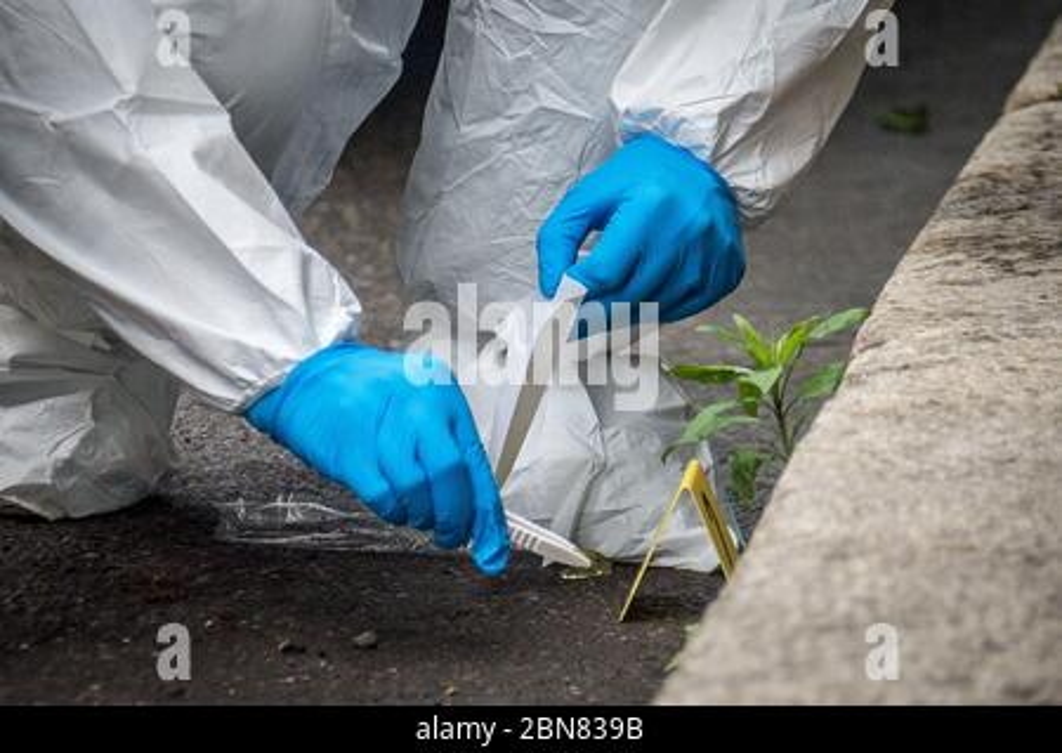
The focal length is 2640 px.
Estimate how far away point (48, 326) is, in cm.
162.4
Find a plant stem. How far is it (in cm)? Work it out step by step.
Pixel: (782, 418)
Edge pixels: (787, 374), (787, 461)
Size in the image = 461 - 374 = 87 px
True size ~ 5.5 cm
Depth = focal length * true size / size in the image = 2640 * 5.5 / 87 = 166.9 cm
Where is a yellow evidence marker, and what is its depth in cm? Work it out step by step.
Pixel: (709, 525)
Edge pixels: (621, 621), (713, 492)
Size in the image = sqrt((713 - 621)**2 + (621 - 492)**2) = 158 px
True size ~ 8.9 cm
Depth = focal length * true size / size in the image = 2640 * 8.9 / 158 = 148.7 cm
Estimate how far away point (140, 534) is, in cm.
162.9
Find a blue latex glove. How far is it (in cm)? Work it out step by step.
Pixel: (392, 442)
Edge pixels: (296, 369), (508, 539)
Size in the image = sqrt((508 - 296)**2 + (539 - 369)**2) = 272 px
True size ~ 14.4 cm
Depth = focal length * true size / size in the image = 2640 * 14.4 / 272 = 139.8 cm
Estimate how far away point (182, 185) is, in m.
1.407
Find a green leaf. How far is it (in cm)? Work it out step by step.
Pixel: (713, 423)
Edge pixels: (678, 442), (754, 418)
Size in the image = sqrt((754 - 678)**2 + (442 - 418)**2) = 80 px
True size ~ 4.7 cm
Depth = focal length * true size / size in the image = 2640 * 4.7 / 80 = 155.1 cm
